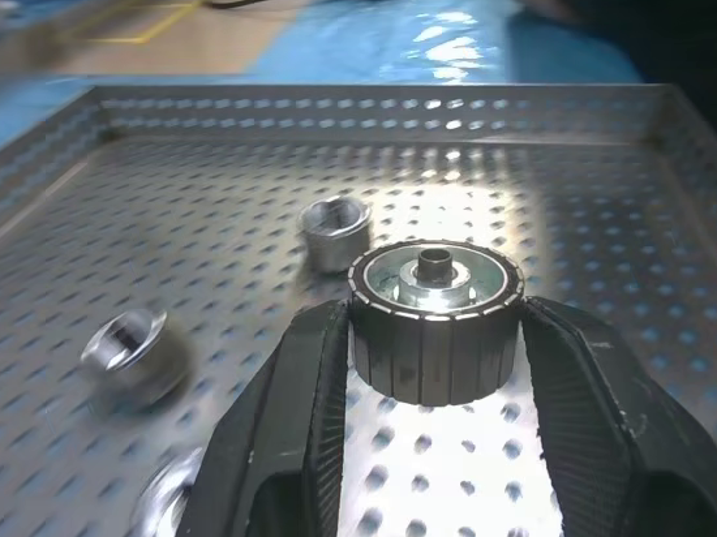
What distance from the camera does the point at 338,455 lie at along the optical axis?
7.8 centimetres

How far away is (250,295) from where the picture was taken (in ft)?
0.821

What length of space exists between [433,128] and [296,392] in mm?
322

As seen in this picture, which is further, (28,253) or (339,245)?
(28,253)

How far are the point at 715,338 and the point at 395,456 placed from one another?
143 mm

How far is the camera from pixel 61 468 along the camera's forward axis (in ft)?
0.610

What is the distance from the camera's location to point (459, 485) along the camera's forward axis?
16.6 centimetres

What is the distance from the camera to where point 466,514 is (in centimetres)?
15.9

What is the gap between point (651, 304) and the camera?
0.219m

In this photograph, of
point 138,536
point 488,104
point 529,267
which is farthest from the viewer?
point 488,104

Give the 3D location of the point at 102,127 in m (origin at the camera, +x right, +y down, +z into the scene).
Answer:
(-0.192, -0.107, 0.386)

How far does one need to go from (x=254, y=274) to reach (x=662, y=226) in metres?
0.216

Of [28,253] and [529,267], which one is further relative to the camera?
[28,253]

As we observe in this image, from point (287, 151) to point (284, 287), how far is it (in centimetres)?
14.5

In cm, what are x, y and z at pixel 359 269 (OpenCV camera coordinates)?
(0.0, 0.0, 11.4)

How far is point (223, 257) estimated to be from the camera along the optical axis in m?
0.276

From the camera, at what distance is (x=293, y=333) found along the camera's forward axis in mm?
86

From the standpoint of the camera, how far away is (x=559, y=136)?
0.342m

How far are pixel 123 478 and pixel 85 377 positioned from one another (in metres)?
0.058

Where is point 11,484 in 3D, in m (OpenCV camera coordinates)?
(-0.124, 0.077, 0.184)

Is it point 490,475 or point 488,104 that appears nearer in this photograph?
point 490,475

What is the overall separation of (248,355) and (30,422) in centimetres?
8.8

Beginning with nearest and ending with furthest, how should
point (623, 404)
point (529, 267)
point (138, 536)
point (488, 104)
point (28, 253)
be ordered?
point (623, 404), point (138, 536), point (529, 267), point (28, 253), point (488, 104)
